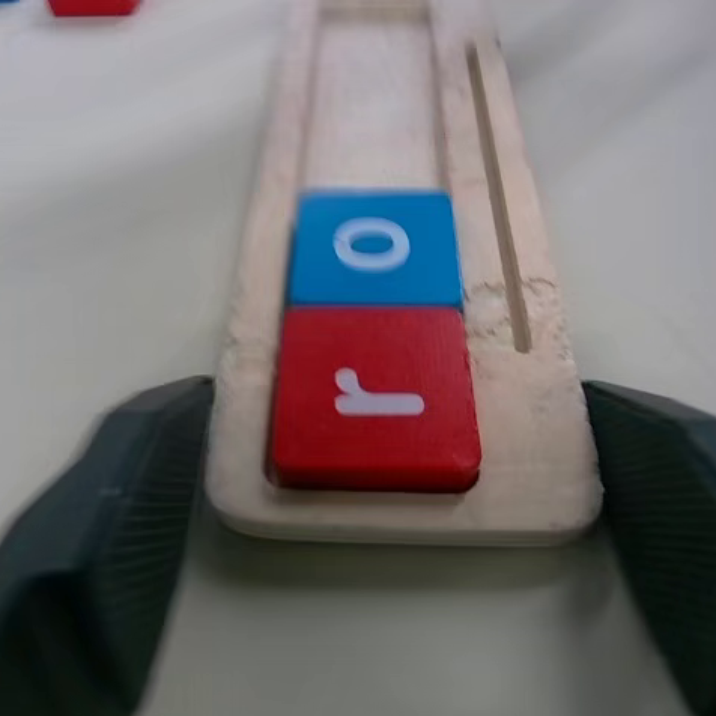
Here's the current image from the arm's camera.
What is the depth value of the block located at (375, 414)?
roughly 8.6 centimetres
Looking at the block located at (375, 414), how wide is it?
roughly 2.9 centimetres
